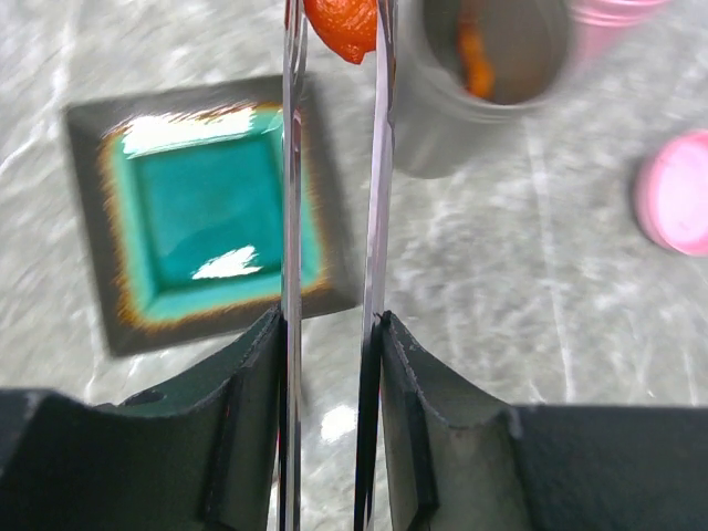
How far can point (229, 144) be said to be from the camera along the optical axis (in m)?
0.371

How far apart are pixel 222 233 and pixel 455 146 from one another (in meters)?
0.201

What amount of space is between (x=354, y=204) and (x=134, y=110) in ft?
0.662

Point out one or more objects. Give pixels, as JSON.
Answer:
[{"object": "grey lunch box cylinder", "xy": [486, 90]}]

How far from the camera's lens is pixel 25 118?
36.5 cm

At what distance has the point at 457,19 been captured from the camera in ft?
1.011

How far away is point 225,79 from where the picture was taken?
385 millimetres

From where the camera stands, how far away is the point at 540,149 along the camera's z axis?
41.4 centimetres

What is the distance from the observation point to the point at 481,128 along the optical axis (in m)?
0.274

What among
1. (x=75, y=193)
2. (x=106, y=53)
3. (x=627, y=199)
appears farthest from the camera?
(x=627, y=199)

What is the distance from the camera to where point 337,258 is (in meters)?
0.368

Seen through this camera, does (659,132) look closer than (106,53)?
No

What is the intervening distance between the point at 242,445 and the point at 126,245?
317 mm

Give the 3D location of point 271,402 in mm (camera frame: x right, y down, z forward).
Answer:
(-22, 36, 115)

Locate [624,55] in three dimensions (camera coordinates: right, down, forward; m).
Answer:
(0.272, -0.213, 0.429)

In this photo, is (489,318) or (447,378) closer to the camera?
(447,378)

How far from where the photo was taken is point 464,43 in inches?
12.53
